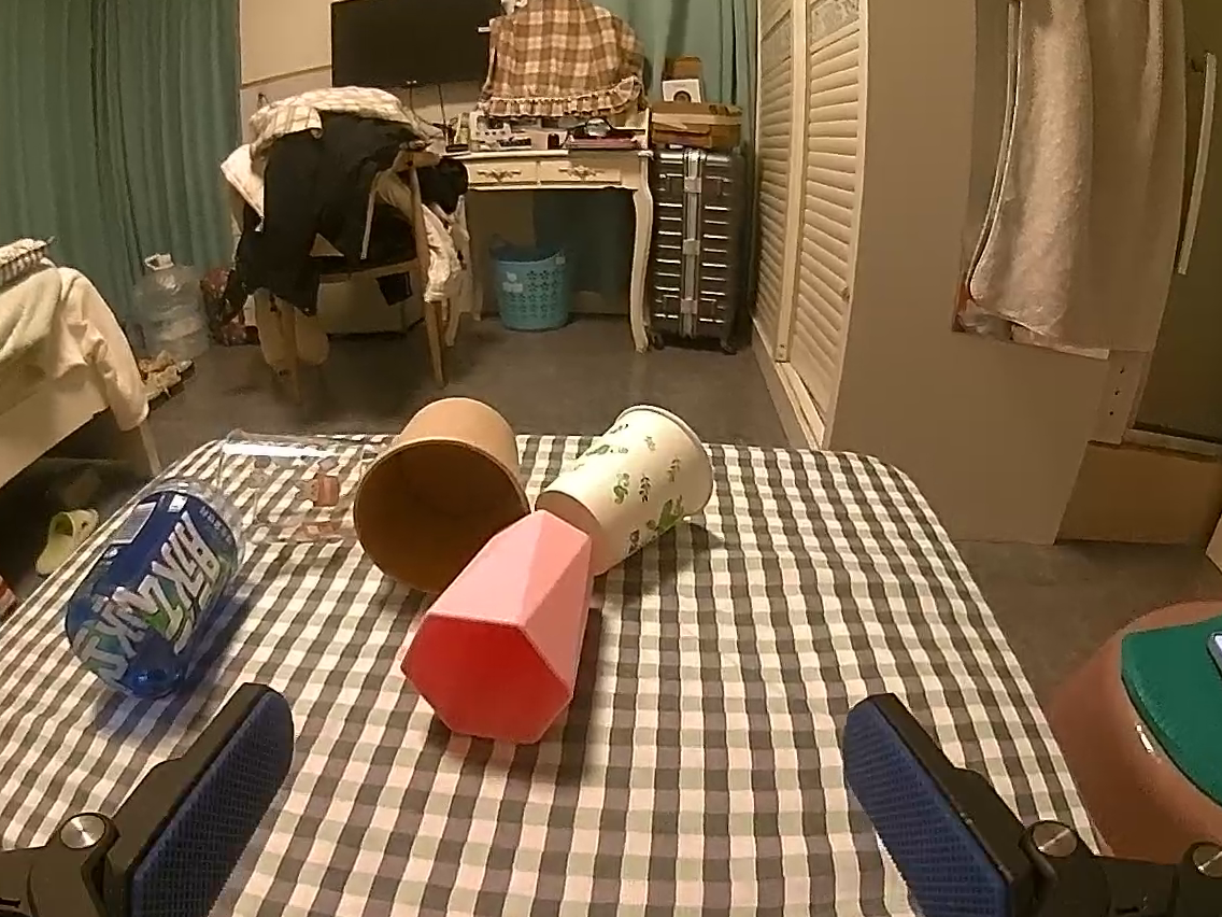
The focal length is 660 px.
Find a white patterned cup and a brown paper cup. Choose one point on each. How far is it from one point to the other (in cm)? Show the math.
White patterned cup: at (645, 475), depth: about 33.9 cm
Brown paper cup: at (442, 490), depth: about 35.9 cm
Gap across the image: about 10.9 cm
Depth gap = 35.9 - 33.9 = 2.0 cm
Total distance = sqrt(gap across the image^2 + depth gap^2) = sqrt(10.9^2 + 2.0^2) = 11.1 cm
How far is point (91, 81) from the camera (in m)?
2.23
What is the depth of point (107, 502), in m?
1.42
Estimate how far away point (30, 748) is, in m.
0.23
